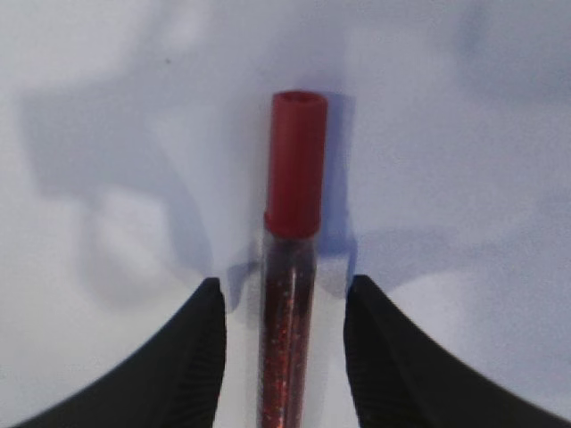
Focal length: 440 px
Query: depth from camera for pixel (x=61, y=259)
Give it in cm.
Result: From the viewpoint of this photo, pixel (x=61, y=259) is 12.6 cm away.
Query: The colored glue seen at (x=291, y=268) from pixel (x=79, y=292), distance in cm?
Result: The estimated distance from pixel (x=79, y=292) to the colored glue seen at (x=291, y=268) is 6.7 cm.
Query: Camera-wise, pixel (x=167, y=70) or pixel (x=79, y=292), which is closer?
Result: In this photo, of pixel (x=167, y=70) and pixel (x=79, y=292), the one closer to the camera is pixel (x=167, y=70).
